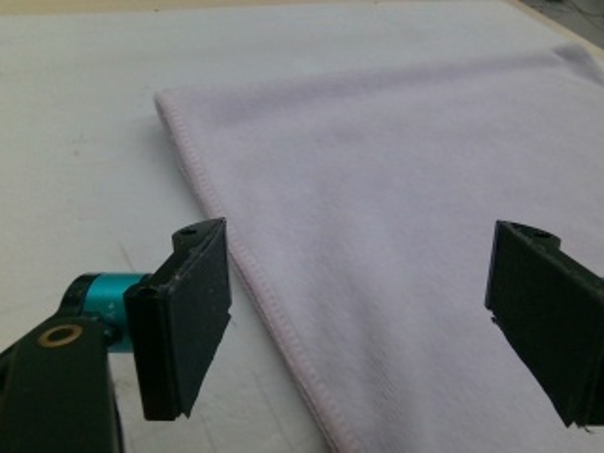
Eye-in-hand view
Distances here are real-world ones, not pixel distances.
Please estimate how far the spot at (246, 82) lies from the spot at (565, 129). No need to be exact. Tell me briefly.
Somewhere around 23 cm.
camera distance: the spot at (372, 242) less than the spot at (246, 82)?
yes
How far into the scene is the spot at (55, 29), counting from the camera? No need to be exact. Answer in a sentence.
It's 25 cm away.
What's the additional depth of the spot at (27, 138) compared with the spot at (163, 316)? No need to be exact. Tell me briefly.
About 12 cm.
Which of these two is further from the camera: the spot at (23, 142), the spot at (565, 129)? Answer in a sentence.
The spot at (565, 129) lies farther out.
